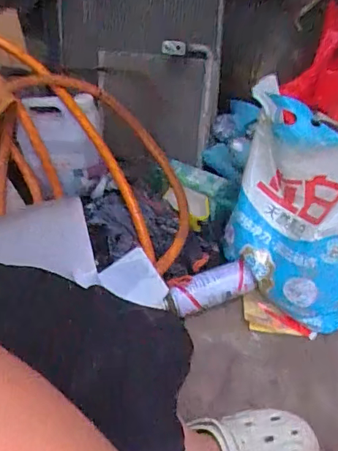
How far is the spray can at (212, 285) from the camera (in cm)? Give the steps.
Opposite edges: (172, 303), (251, 273)
True span ≈ 15.2 cm
Span in the image = √((251 - 172)² + (303 - 273)²) = 85 px
Focal length ≈ 470 px
Depth = focal length · true span / span in the image = 470 · 15.2 / 85 = 84.0 cm
